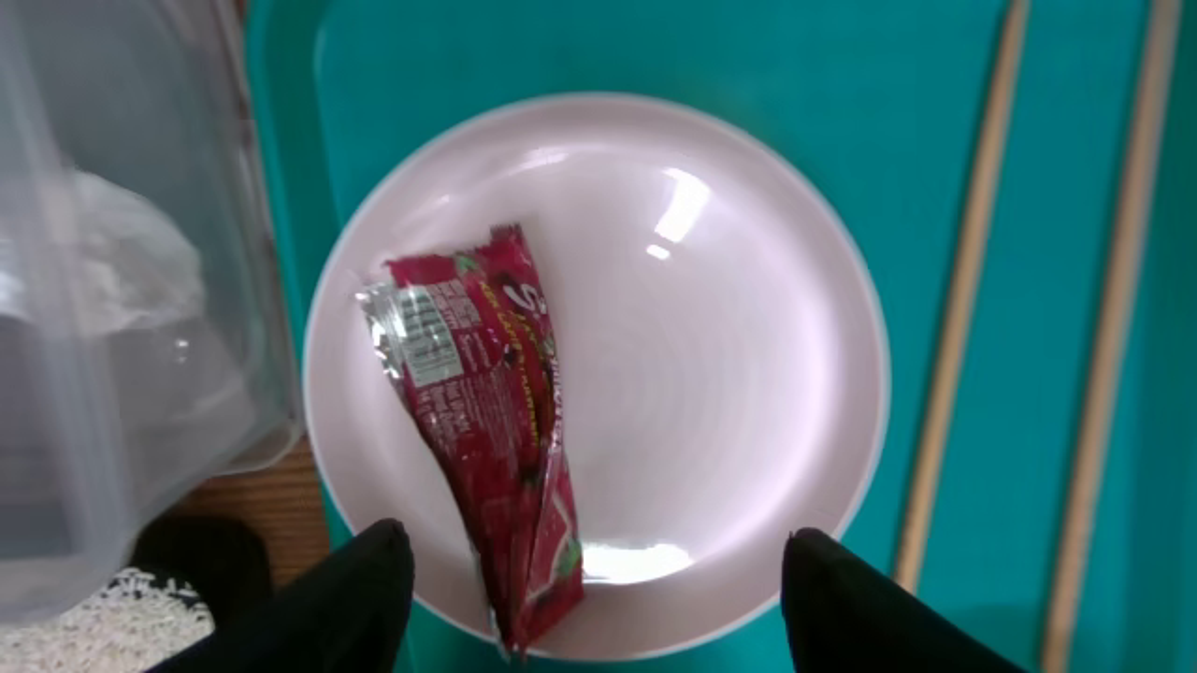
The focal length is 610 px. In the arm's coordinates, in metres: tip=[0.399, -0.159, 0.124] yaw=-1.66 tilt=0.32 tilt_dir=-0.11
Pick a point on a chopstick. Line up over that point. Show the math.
Chopstick: at (1003, 77)
Where the gripper would land: (595, 386)
Gap right in the picture ≈ 0.137 m
Gap up in the picture ≈ 0.107 m
Picture right, in the arm's axes = (cos(yaw), sin(yaw)) = (cos(-1.66), sin(-1.66)) = (-0.089, -0.996)
Picture up, in the arm's axes = (-sin(yaw), cos(yaw)) = (0.996, -0.089)
Move = gap right · picture right + gap up · picture up = 0.137 · (-0.089, -0.996) + 0.107 · (0.996, -0.089) = (0.094, -0.146) m
New position = tip + move = (0.399, -0.159) + (0.094, -0.146) = (0.493, -0.305) m
Length of the move = √(0.094² + (-0.146)²) = 0.174 m
Lined up already (within 0.02 m)? 0.174 ≥ 0.02, so no
